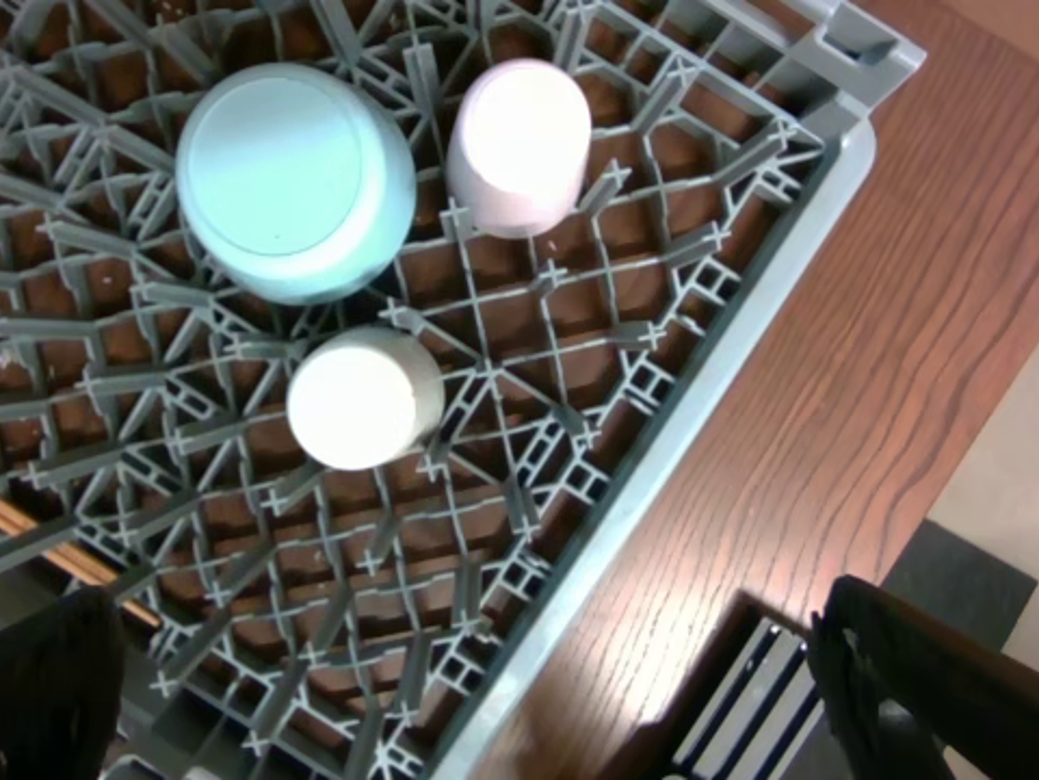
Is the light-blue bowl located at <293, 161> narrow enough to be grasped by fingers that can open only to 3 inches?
nope
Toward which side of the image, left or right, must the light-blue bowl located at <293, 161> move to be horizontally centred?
right
